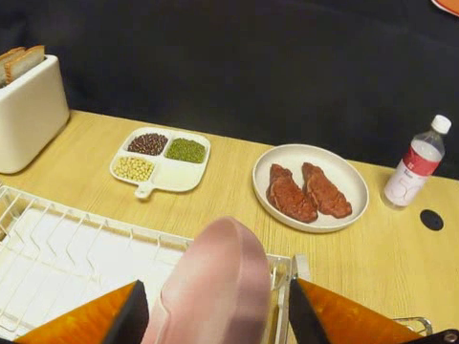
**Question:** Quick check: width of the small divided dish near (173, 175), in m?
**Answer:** The breadth of the small divided dish near (173, 175) is about 0.143 m.

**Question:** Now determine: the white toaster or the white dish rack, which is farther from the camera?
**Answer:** Of the white toaster and the white dish rack, the more distant from the viewpoint is the white toaster.

